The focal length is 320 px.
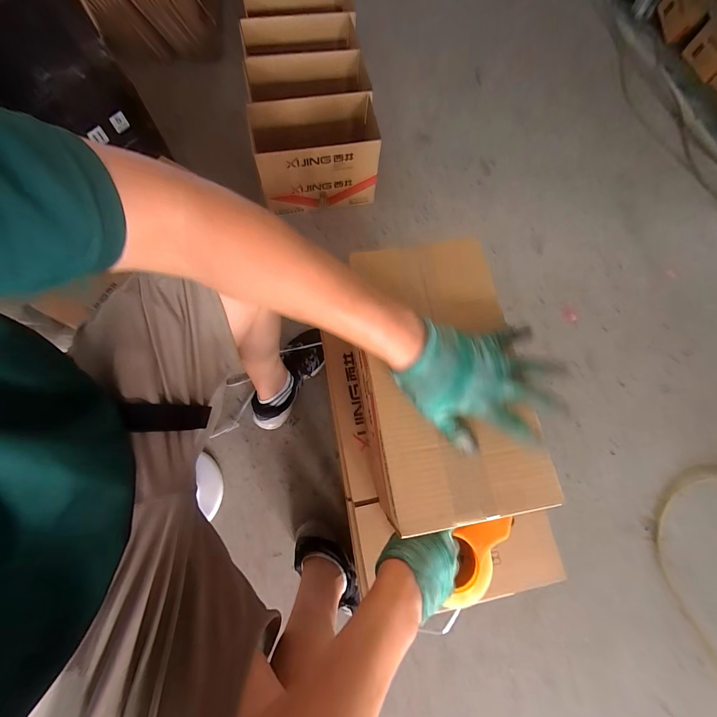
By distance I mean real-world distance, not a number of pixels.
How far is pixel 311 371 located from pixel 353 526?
1.267ft

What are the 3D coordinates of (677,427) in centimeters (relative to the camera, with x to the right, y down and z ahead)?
(84.6, 18.3, 85.8)

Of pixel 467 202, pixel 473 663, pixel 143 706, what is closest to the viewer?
pixel 143 706

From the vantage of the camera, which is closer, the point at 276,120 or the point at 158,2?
the point at 276,120

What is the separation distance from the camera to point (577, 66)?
125.9 cm

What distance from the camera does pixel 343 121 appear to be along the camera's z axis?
3.112 ft

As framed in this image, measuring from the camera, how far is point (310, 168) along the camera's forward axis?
2.858ft

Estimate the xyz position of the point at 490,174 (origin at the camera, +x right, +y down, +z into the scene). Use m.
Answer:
(0.438, -0.610, 1.072)

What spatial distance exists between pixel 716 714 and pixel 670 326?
0.892m

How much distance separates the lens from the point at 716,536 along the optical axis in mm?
775

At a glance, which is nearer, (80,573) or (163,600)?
(80,573)

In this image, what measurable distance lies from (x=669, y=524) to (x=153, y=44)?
209.9 centimetres

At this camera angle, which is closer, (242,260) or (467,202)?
(242,260)

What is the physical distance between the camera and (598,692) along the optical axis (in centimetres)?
67.4

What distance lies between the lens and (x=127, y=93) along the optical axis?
2.407 feet

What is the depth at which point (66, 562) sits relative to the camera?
25.4cm

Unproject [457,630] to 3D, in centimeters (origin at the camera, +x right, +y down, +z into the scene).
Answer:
(21.0, 57.8, 68.7)

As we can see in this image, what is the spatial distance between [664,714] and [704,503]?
457 mm

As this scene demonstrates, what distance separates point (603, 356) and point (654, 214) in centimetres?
54.7

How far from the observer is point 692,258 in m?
1.010

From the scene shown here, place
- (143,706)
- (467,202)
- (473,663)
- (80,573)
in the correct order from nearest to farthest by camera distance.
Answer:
(80,573) < (143,706) < (473,663) < (467,202)

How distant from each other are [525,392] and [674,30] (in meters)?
2.104

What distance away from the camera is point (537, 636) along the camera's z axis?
0.686 meters
